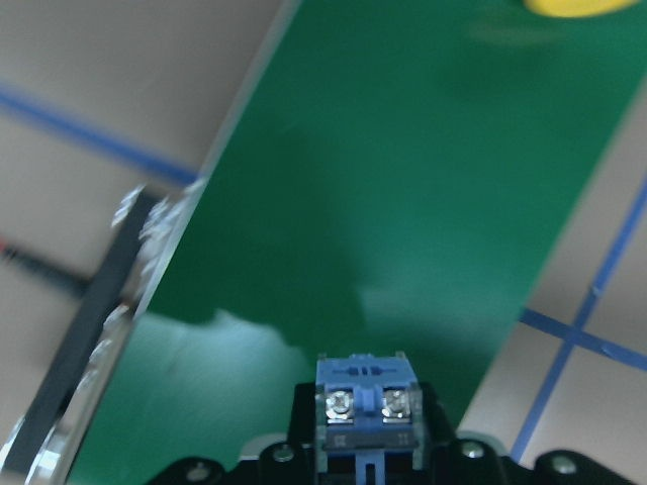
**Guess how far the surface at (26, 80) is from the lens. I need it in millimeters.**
about 228 mm

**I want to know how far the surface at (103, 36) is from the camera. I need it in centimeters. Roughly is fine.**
about 23 cm

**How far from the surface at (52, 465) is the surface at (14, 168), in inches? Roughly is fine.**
about 6 in

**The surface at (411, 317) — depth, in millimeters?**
about 202 mm

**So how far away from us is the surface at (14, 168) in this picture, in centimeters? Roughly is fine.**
about 23 cm

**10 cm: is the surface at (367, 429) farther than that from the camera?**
yes

